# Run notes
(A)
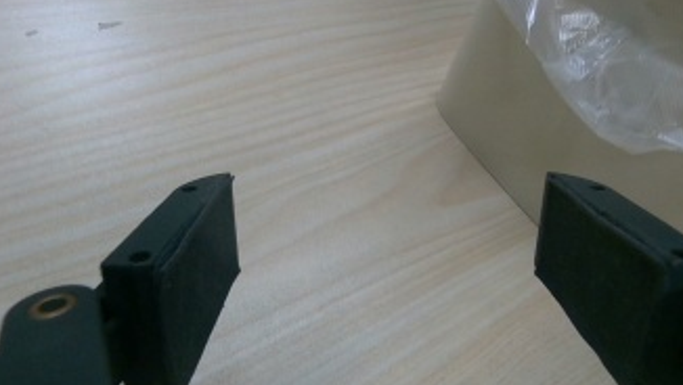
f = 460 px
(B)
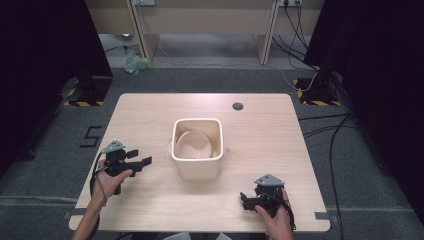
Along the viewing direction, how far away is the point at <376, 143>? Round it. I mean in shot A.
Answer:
Roughly 21 cm
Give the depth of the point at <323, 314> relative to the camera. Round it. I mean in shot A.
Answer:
Roughly 16 cm
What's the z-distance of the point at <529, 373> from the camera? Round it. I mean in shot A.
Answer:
Roughly 16 cm
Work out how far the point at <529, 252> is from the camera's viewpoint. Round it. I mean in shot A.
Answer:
Roughly 19 cm
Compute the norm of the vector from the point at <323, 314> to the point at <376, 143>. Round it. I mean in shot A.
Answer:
Roughly 9 cm
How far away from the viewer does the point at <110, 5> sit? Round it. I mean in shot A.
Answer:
Roughly 23 cm
